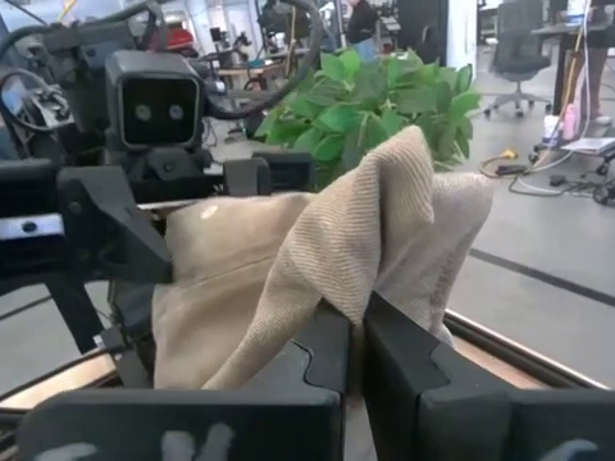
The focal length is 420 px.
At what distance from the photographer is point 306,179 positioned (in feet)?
0.913

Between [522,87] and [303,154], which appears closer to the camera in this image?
[303,154]

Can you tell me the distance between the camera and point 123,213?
187 millimetres

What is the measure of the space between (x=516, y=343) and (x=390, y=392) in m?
0.600

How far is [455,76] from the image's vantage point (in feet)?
1.316

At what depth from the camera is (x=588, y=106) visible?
3.204m

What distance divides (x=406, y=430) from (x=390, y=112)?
0.336 metres

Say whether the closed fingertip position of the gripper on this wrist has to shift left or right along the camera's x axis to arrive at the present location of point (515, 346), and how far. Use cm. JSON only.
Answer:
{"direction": "right", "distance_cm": 28.1}

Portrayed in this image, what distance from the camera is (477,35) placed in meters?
4.348

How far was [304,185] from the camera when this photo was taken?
0.279 metres

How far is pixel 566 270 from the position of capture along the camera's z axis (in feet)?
7.093

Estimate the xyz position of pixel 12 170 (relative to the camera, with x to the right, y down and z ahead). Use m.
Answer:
(-0.138, -0.028, 0.193)

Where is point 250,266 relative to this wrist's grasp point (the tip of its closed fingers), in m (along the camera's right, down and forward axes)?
(-0.032, -0.006, 0.037)

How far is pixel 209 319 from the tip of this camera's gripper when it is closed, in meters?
0.062

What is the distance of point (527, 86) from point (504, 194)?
188.6 centimetres

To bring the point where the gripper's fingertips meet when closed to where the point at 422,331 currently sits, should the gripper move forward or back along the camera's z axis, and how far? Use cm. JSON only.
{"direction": "back", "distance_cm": 3.0}

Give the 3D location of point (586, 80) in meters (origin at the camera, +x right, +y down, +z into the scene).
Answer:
(2.113, -1.141, 3.105)

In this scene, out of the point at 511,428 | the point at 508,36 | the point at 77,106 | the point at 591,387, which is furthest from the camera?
the point at 508,36

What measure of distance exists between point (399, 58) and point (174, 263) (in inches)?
13.27

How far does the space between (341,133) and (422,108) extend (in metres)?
0.077

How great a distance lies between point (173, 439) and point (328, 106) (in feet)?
1.217

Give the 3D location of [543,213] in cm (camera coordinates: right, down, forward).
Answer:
(157.6, -11.5, 273.8)

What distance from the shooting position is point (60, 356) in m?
2.138

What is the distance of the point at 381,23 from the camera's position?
4507 millimetres

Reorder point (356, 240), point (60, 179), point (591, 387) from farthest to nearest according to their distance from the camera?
point (591, 387)
point (60, 179)
point (356, 240)

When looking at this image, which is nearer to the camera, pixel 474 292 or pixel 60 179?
pixel 60 179

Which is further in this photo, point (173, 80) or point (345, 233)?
point (173, 80)
